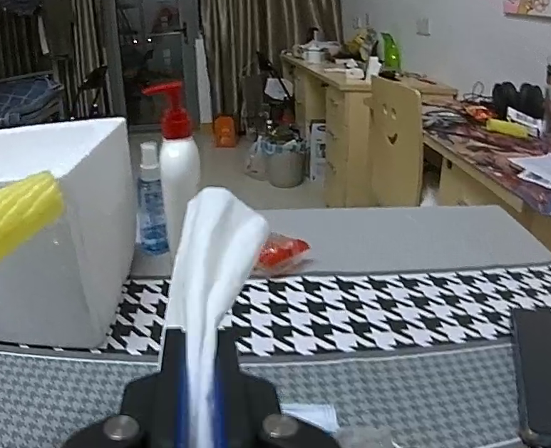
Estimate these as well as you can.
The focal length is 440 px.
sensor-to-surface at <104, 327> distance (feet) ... 1.2
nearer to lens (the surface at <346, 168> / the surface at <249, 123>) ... surface at <346, 168>
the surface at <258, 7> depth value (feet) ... 11.3
